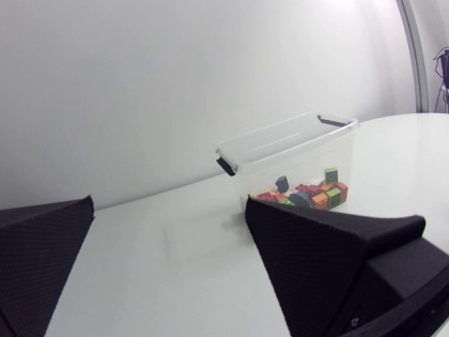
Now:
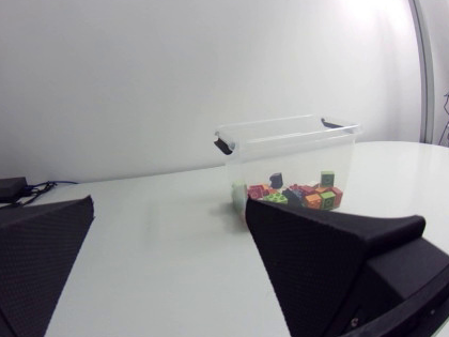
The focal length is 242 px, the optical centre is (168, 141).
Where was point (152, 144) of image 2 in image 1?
[155, 162]
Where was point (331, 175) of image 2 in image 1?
[335, 172]
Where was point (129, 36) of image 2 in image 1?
[115, 59]
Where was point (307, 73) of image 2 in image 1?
[296, 65]
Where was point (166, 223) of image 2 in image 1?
[182, 242]
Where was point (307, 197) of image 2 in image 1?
[314, 198]
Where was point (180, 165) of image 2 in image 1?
[185, 177]
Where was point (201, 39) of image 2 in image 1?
[187, 50]
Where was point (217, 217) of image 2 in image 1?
[230, 230]
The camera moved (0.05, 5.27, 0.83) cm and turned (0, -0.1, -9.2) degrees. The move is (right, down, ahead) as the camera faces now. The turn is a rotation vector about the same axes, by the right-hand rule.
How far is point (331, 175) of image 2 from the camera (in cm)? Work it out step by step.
Match in image 1: (335, 172)
Lens distortion: too large to triangulate
Depth by eye: about 38.9 cm
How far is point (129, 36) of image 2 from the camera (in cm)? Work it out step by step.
Match in image 1: (115, 59)
Lens distortion: too large to triangulate
Depth by eye: about 73.0 cm
